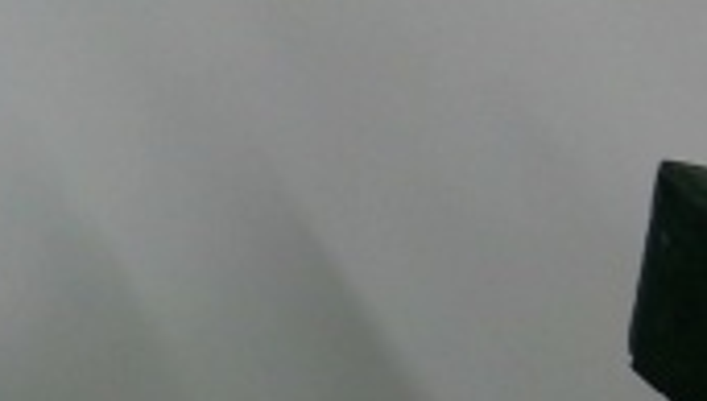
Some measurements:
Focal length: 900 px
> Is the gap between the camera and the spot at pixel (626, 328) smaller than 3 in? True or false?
False
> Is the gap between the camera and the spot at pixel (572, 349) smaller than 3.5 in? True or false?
False
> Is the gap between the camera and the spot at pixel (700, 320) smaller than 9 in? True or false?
True
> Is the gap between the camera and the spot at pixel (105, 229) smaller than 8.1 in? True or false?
True
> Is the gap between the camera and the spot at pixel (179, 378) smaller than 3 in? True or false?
False
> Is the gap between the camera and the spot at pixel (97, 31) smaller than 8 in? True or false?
True
